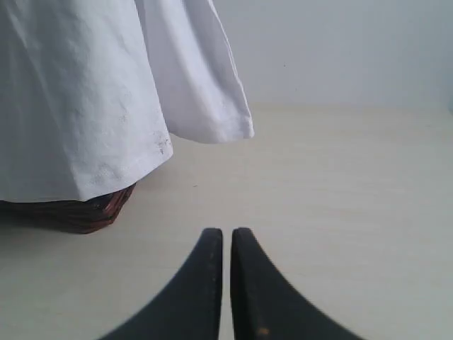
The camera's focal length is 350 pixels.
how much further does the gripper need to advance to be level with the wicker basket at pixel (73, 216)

roughly 226mm

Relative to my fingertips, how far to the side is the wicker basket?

160mm to the left

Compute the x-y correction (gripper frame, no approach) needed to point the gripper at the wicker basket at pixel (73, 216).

160mm to the left; 117mm down

